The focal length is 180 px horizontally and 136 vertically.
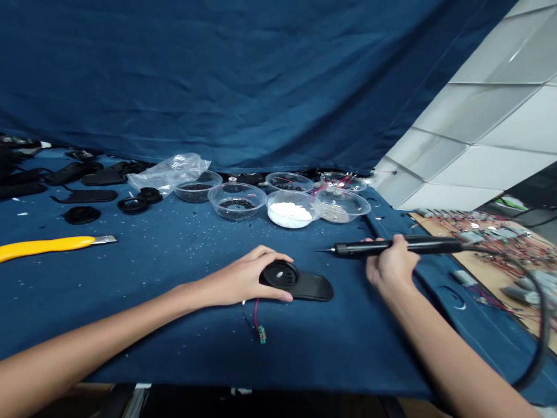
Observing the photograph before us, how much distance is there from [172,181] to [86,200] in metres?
0.202

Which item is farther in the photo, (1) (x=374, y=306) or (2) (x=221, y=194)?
(2) (x=221, y=194)

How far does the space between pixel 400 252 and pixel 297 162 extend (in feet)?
1.367

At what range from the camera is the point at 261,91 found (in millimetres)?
422

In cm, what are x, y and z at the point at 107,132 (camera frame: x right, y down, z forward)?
(-48.3, -28.9, 45.4)

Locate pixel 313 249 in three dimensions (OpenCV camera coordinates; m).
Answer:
(0.073, 0.116, 0.410)

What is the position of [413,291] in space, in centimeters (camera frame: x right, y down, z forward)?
(18.4, 15.2, 28.4)

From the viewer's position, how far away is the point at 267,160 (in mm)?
545

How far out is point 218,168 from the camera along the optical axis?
1.750 ft

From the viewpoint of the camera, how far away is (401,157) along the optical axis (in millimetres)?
629

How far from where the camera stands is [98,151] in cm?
50.7

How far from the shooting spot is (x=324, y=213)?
1.681 ft

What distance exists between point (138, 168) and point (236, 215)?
0.384 metres

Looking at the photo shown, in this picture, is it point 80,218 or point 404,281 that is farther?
point 80,218

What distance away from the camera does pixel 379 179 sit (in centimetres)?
71.4

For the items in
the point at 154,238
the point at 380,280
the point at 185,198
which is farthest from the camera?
the point at 185,198

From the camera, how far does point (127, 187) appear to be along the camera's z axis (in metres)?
0.450

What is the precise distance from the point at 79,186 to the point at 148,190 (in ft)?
0.608

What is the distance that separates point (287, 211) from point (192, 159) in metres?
0.341

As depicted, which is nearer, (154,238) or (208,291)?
(208,291)

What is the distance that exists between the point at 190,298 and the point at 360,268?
32.8 centimetres

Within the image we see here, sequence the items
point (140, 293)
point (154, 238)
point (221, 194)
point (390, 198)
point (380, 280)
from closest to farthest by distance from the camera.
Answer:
point (140, 293)
point (380, 280)
point (154, 238)
point (221, 194)
point (390, 198)

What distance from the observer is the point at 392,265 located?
0.306m
